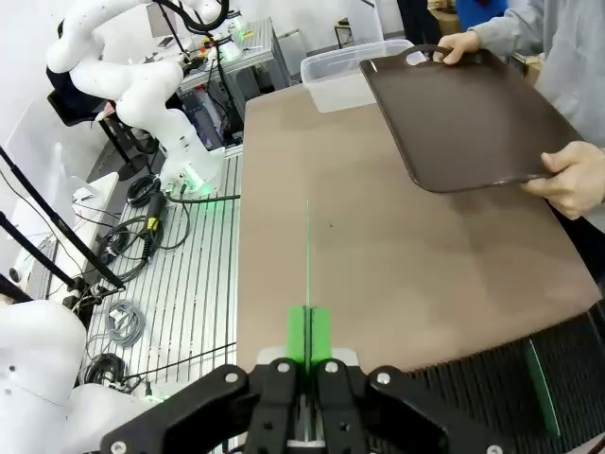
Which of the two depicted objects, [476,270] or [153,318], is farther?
[153,318]

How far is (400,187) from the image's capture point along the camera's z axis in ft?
2.075

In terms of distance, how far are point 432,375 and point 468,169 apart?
0.264 meters

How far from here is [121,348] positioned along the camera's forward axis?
2.455ft

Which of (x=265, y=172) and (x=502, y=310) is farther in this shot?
(x=265, y=172)

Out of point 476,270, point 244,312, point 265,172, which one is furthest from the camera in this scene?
point 265,172

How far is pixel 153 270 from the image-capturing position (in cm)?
88.1

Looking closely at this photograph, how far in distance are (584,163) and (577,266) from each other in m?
0.225

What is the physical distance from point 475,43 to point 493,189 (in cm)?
30.0

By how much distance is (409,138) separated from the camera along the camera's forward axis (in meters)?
0.438

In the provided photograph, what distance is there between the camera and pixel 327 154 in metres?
0.754

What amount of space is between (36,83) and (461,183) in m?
3.393

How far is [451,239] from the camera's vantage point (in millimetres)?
530

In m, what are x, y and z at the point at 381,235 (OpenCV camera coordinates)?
(0.139, 0.001, 0.576)

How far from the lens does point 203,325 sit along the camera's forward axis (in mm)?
720

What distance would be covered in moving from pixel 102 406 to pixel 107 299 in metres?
0.556

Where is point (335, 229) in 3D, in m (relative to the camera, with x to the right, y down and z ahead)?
(0.061, -0.011, 0.615)

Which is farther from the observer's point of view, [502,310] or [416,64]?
[416,64]

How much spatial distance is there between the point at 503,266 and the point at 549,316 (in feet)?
0.372

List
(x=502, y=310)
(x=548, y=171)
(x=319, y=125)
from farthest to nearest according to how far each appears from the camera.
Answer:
(x=319, y=125) → (x=502, y=310) → (x=548, y=171)

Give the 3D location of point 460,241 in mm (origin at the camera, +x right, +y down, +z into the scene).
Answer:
(266, 10, 523)

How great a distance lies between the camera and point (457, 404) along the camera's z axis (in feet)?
1.177

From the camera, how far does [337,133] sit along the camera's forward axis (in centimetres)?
79.0
